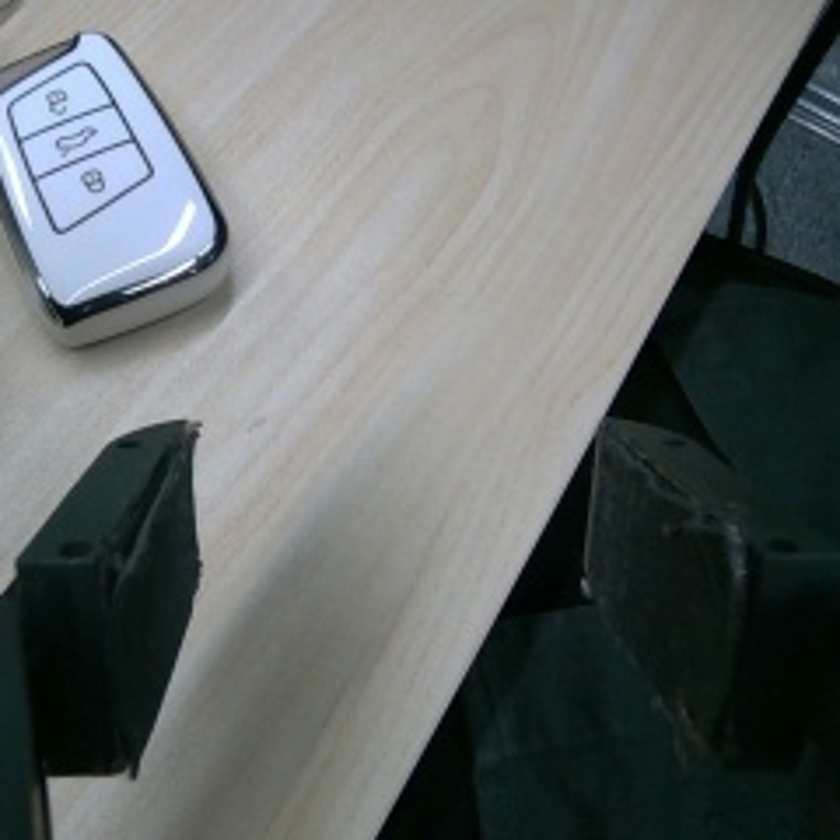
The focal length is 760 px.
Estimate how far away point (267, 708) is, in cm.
13.1
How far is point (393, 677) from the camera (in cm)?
13.6
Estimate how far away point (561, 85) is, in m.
0.20
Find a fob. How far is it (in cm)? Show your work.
Pixel: (117, 232)
Endpoints: (9, 226), (184, 147)
Apparent size = √((184 − 9)² + (226 − 147)²) = 192 px
Actual size ≈ 3.8 cm
Depth = focal length × actual size / apparent size = 760 × 3.8 / 192 = 15.0 cm
